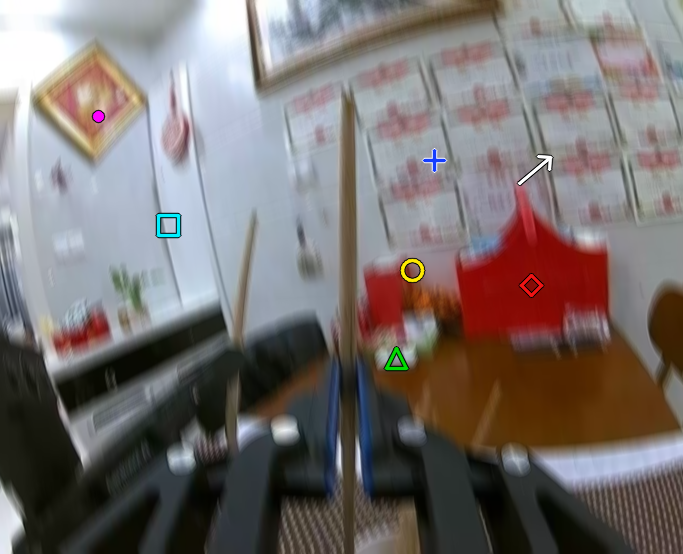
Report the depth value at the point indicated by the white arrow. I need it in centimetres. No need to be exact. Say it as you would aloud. seventy-nine centimetres
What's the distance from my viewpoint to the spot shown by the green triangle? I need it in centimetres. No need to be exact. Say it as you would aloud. eighty centimetres
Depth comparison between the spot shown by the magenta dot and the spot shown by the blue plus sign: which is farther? the spot shown by the magenta dot
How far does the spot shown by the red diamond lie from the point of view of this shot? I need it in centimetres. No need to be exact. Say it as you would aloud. seventy-three centimetres
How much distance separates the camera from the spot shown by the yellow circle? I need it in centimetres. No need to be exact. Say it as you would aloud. one hundred eight centimetres
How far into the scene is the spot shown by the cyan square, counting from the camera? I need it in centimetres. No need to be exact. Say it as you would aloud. one hundred fifty-seven centimetres
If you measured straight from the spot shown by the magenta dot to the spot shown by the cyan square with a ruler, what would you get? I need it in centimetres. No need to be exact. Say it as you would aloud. seventy-four centimetres
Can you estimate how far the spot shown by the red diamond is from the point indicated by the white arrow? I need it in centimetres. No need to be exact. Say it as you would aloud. forty centimetres
